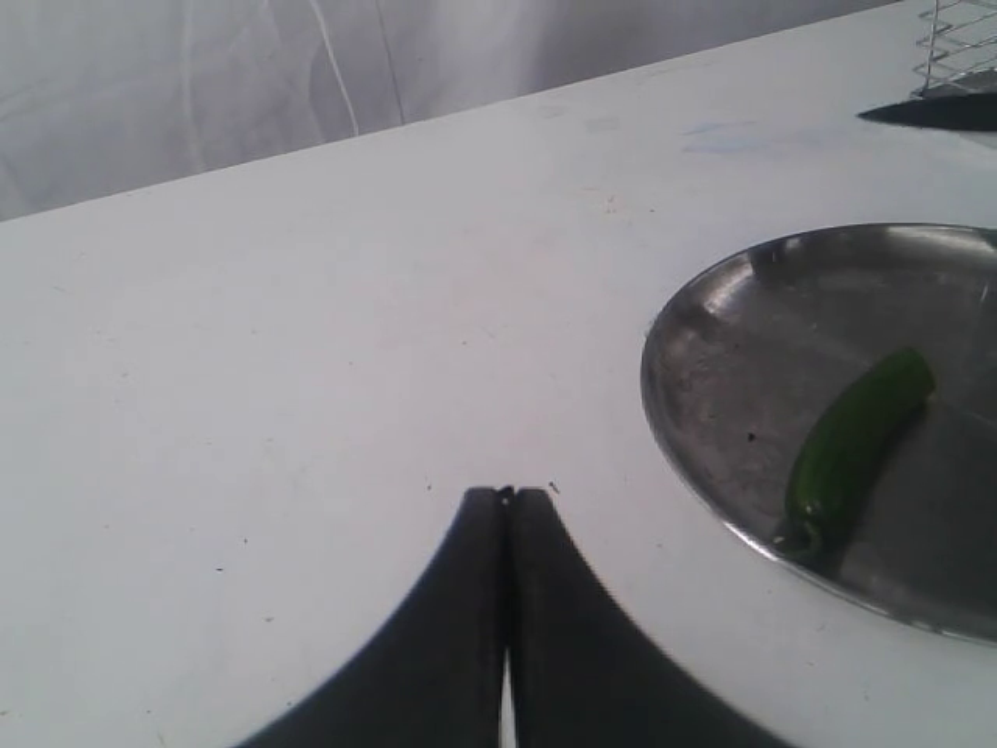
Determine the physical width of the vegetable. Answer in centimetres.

3.1 centimeters

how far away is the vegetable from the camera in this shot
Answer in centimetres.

29.4 centimeters

